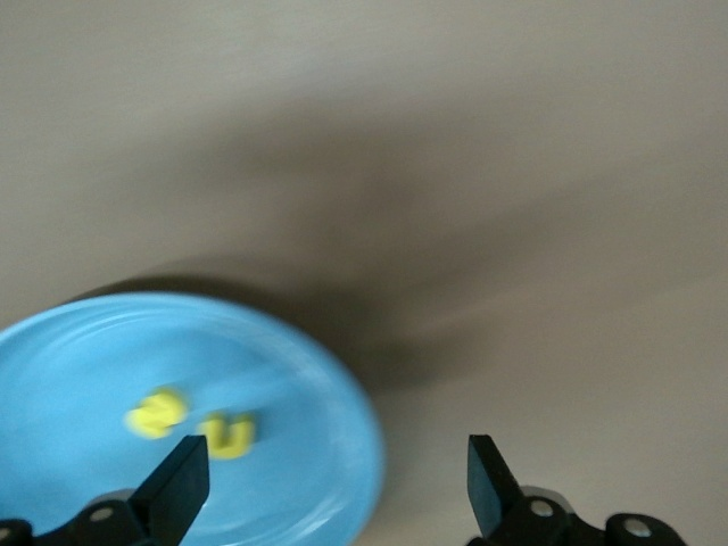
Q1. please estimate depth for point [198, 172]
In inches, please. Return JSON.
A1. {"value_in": 7.1}

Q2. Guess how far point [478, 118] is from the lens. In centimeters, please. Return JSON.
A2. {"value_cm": 18.5}

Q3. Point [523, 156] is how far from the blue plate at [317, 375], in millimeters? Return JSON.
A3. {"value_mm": 136}

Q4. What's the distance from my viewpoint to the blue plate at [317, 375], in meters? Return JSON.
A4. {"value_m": 0.208}

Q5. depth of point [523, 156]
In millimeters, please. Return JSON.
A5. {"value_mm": 193}

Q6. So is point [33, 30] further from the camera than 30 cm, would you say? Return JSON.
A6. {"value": false}

